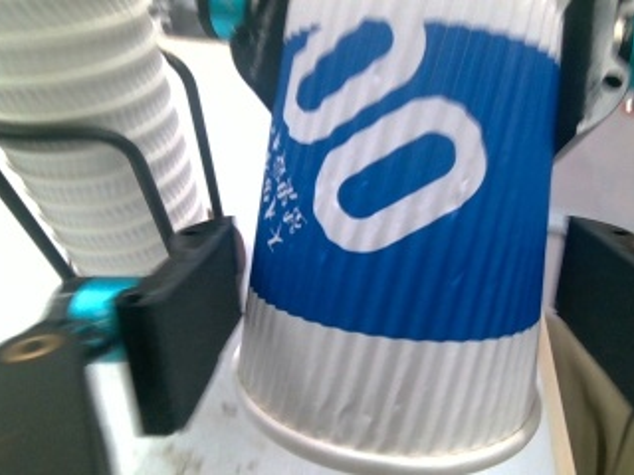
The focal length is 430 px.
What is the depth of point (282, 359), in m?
0.08
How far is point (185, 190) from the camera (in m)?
0.22
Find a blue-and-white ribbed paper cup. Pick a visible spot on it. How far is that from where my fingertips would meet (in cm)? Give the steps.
Where the fingertips would meet: at (397, 265), depth ≈ 11.4 cm
Blue-and-white ribbed paper cup: at (391, 341), depth ≈ 6.9 cm
Ahead = object depth - fingertip depth = 6.9 - 11.4 = -4.5 cm
Right of the fingertips ≈ -0.5 cm
Down from the fingertips ≈ 0.9 cm
Distance = √(ahead² + right² + down²) = √((-4.5)² + (-0.5)² + 0.9²) = 4.6 cm
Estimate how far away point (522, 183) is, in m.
0.07
